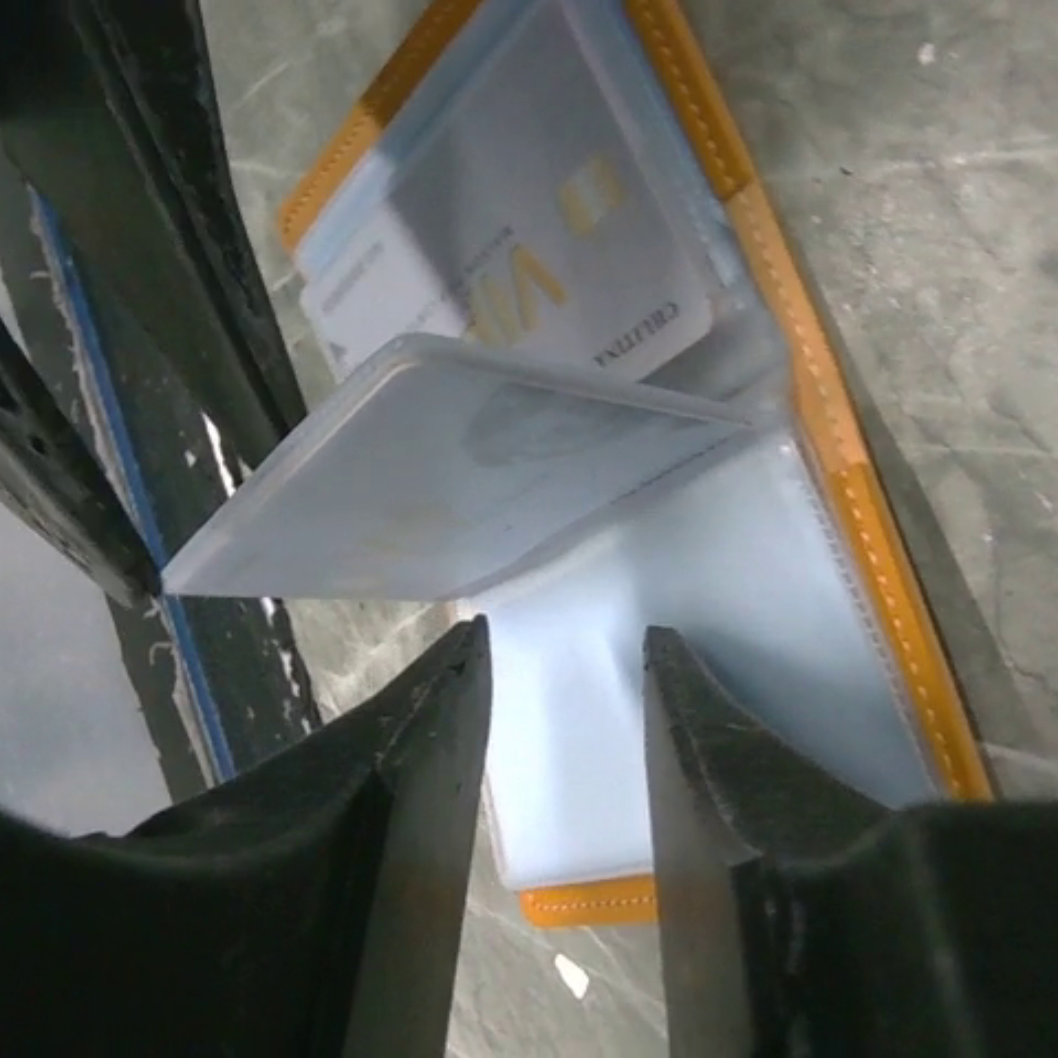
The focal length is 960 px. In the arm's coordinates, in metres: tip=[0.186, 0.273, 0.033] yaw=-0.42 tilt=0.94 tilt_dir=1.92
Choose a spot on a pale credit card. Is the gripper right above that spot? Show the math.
Pale credit card: at (569, 270)
Where the gripper would land: (658, 608)
Error right in the picture ≈ -0.007 m
Error up in the picture ≈ 0.057 m
Picture right, in the arm's axes = (cos(yaw), sin(yaw)) = (cos(-0.42), sin(-0.42)) = (0.913, -0.408)
Picture up, in the arm's axes = (-sin(yaw), cos(yaw)) = (0.408, 0.913)
Move = error right × picture right + error up × picture up = -0.007 × (0.913, -0.408) + 0.057 × (0.408, 0.913) = (0.017, 0.055) m
New position = tip + move = (0.186, 0.273) + (0.017, 0.055) = (0.203, 0.328) m
Length of the move = √(0.017² + 0.055²) = 0.058 m
Lined up (within 0.02 m)? 0.058 ≥ 0.02, so no
